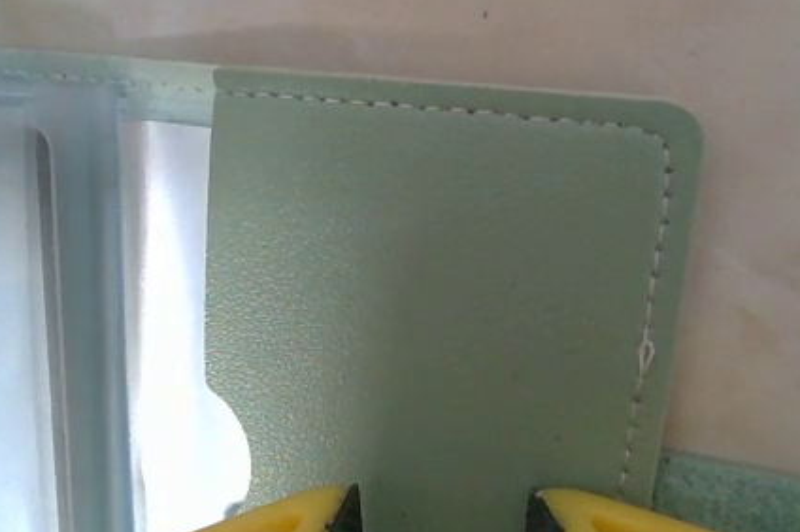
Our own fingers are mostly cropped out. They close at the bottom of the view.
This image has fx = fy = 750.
Question: In the gripper frame, what's the up/down move from the current aim to the soft grey-green bifold card holder at <444, 289>?
Answer: 2.9 cm up in the tool frame.

Question: How far does the hand need to go straight ahead to be even with the soft grey-green bifold card holder at <444, 289>?
Answer: About 0.9 cm.

